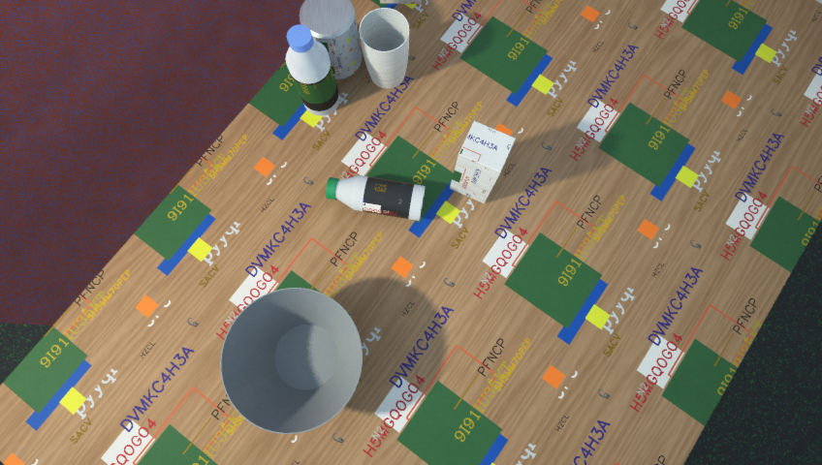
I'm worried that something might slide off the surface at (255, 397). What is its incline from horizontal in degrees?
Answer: approx. 66°
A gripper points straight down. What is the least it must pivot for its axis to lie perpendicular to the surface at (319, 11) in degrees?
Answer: approx. 0°
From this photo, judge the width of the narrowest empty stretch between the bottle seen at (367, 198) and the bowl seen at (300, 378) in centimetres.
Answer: approx. 14 centimetres
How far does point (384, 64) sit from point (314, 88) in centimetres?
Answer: approx. 10 centimetres
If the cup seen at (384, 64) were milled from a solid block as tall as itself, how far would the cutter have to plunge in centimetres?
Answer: approx. 10 centimetres
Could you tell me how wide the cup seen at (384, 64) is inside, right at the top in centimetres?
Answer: approx. 6 centimetres
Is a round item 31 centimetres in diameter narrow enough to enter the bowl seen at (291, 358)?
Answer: no
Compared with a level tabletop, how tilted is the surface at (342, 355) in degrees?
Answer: approx. 62°
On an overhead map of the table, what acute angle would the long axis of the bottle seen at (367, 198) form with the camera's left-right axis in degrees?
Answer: approx. 10°
